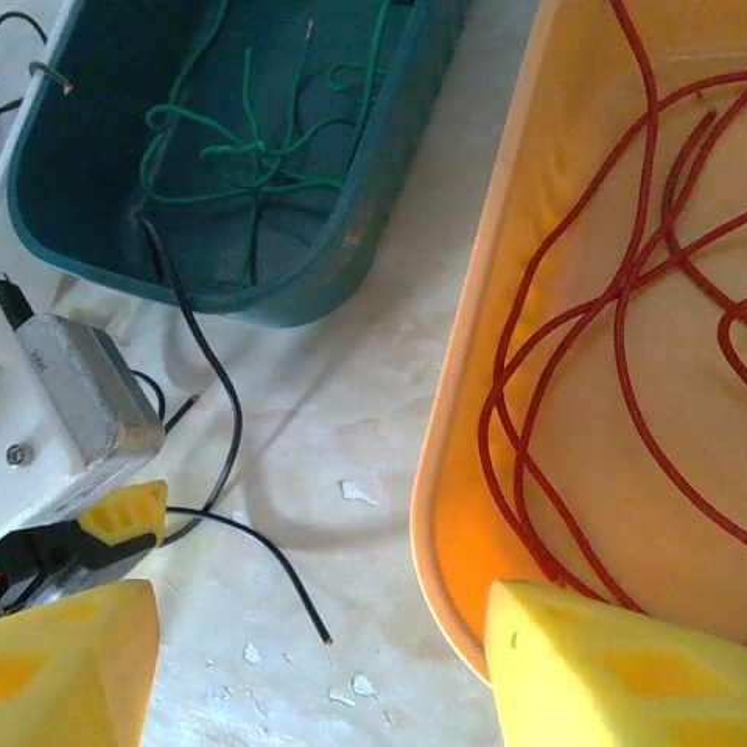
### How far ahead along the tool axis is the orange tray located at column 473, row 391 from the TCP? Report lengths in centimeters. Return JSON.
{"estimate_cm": 9.9}

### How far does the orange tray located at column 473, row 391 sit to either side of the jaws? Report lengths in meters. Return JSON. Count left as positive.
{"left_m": -0.048}

